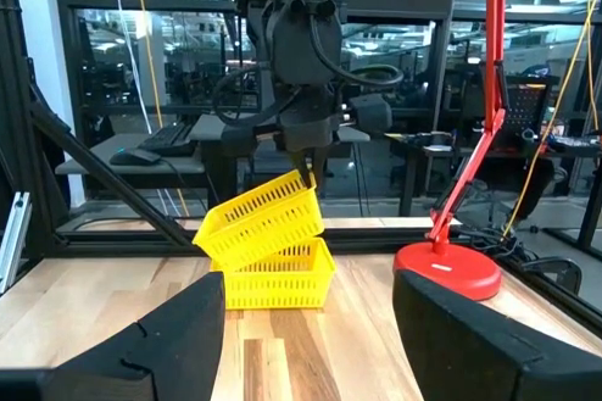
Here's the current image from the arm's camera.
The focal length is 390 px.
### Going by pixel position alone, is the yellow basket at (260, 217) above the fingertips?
yes

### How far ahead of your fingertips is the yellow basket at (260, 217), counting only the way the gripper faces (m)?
0.323

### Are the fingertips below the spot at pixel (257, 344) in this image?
no

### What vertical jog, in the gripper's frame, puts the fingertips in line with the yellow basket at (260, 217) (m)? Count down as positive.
0.101

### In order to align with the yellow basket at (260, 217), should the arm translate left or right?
left

